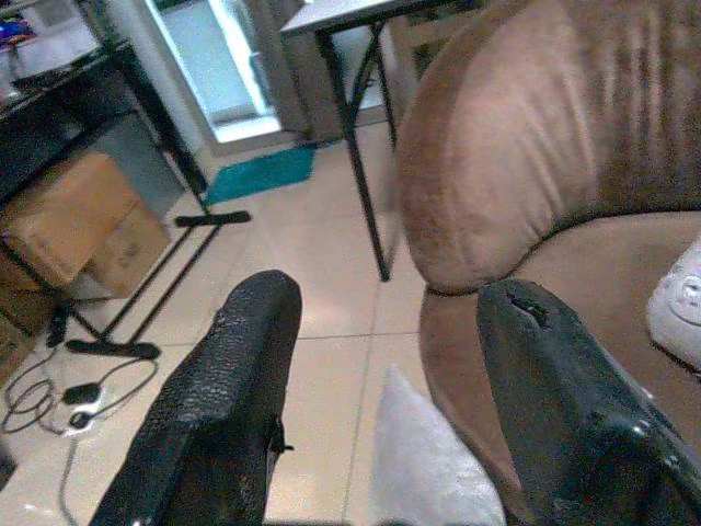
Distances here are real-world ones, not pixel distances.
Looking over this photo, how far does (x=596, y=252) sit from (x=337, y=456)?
0.671 metres

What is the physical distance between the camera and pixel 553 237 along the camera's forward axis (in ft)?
2.439

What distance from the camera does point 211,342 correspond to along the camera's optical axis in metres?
0.071

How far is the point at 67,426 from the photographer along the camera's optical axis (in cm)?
119.0

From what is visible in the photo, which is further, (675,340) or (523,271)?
(523,271)

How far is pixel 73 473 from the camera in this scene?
1.135m

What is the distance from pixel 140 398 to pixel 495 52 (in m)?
1.227

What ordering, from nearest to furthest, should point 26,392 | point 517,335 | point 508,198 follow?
1. point 517,335
2. point 508,198
3. point 26,392

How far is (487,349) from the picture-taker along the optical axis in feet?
0.325

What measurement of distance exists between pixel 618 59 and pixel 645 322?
370 mm

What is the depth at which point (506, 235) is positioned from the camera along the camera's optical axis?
2.160 feet

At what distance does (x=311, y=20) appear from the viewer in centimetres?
85.1

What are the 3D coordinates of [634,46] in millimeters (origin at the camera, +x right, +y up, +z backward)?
(388, 302, -620)

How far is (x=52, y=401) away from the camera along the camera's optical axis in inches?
53.19

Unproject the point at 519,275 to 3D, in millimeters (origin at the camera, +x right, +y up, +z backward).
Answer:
(253, -20, -690)

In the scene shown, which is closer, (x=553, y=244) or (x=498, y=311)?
(x=498, y=311)

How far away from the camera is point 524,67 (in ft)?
2.063

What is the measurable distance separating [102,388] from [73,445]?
0.559 ft

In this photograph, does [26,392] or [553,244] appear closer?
[553,244]

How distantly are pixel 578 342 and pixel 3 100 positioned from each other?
5.777 ft

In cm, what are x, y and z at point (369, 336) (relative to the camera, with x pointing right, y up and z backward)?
(3.7, -19.8, -120.0)

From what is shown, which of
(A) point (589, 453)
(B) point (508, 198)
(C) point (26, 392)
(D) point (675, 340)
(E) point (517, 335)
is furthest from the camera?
(C) point (26, 392)

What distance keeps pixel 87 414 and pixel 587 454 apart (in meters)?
1.423
